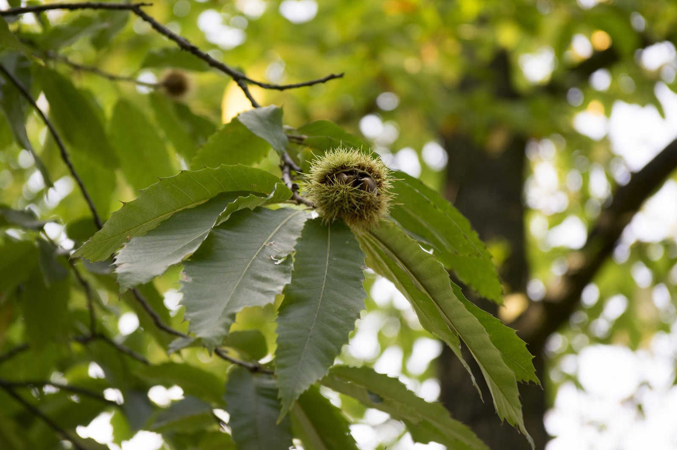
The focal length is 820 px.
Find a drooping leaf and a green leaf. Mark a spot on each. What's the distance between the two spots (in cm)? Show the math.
Drooping leaf: at (453, 316), depth ≈ 54.1 cm
Green leaf: at (173, 203), depth ≈ 55.1 cm
Difference across the image ≈ 20.1 cm
Depth difference = 55.1 − 54.1 = 1.0 cm
Straight-line distance = √(difference across the image² + depth difference²) = √(20.1² + 1.0²) = 20.1 cm
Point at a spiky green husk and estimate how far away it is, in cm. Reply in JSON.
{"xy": [346, 189], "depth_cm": 60.9}
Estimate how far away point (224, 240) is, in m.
0.528
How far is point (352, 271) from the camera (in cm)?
54.7
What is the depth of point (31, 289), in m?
0.864
